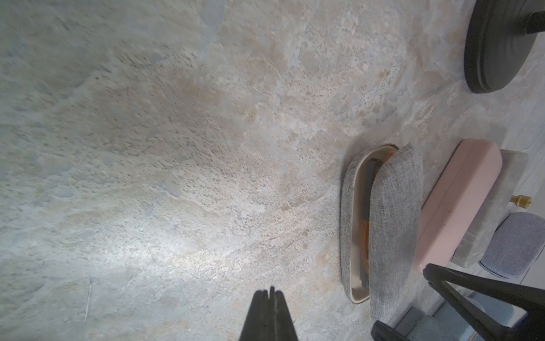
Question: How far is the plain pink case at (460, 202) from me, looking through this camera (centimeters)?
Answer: 24.0 cm

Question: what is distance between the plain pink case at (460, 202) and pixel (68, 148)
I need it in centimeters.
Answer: 33.8 cm

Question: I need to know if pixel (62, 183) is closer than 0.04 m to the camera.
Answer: No

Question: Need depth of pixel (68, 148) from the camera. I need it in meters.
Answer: 0.095 m

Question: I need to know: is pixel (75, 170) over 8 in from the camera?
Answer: No

